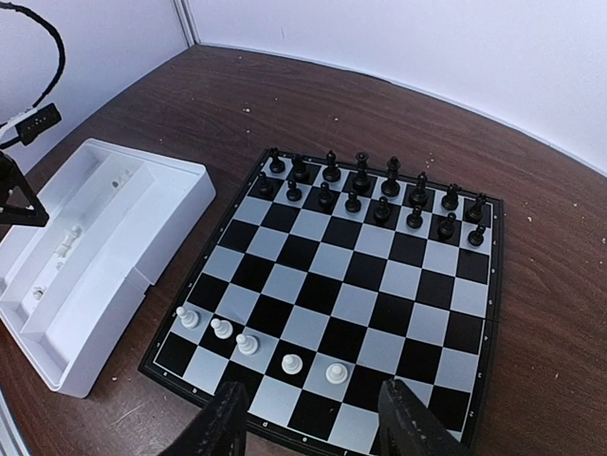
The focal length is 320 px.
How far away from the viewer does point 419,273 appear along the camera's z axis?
26.7cm

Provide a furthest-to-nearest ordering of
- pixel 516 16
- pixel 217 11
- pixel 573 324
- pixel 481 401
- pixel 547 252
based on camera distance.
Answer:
1. pixel 217 11
2. pixel 516 16
3. pixel 547 252
4. pixel 573 324
5. pixel 481 401

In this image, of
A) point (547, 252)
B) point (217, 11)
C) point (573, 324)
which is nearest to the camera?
point (573, 324)

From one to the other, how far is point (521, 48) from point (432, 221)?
0.964ft

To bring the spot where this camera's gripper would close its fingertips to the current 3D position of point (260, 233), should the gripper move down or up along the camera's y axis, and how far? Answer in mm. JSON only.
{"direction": "up", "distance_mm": 47}

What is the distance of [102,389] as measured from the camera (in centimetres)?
24.0

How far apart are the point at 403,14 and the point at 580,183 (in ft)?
1.16

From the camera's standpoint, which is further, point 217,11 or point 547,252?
point 217,11

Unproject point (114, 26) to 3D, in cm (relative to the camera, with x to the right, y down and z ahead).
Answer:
(-43.4, -44.5, 53.4)

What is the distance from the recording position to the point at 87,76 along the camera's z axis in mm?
533

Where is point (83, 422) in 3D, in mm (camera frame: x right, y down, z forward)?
(-218, 191, 219)

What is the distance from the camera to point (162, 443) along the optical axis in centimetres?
21.2

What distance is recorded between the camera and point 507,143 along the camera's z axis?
375 mm

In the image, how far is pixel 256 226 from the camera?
0.31 m

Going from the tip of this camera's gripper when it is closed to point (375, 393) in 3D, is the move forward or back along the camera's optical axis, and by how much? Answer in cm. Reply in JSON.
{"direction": "forward", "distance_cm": 12.1}

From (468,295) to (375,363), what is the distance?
9.9 cm

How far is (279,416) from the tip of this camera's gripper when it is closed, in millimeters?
147

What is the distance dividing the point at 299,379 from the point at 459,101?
0.46 meters

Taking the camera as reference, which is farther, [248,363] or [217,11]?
[217,11]

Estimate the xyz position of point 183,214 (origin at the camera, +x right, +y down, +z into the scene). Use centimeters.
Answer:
(-13.0, -1.2, 31.9)

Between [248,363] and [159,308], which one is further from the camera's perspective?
[159,308]

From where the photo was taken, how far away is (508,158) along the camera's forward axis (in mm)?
360

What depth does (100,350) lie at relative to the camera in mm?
246

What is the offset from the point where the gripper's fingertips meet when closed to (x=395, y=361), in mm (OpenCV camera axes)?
(65, 49, 133)

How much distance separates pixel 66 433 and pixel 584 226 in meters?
0.61

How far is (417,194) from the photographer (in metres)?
0.30

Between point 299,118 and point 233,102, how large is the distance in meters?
0.13
